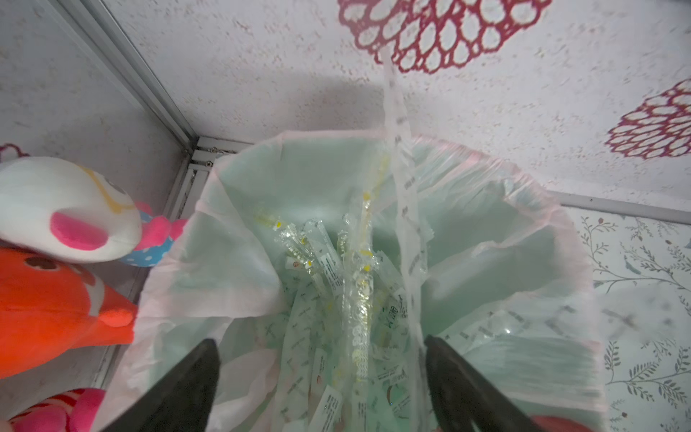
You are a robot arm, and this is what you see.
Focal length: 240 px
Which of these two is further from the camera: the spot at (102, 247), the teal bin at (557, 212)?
the spot at (102, 247)
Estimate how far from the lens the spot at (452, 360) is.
roughly 3.0 inches
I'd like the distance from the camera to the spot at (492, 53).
roughly 10.4 inches
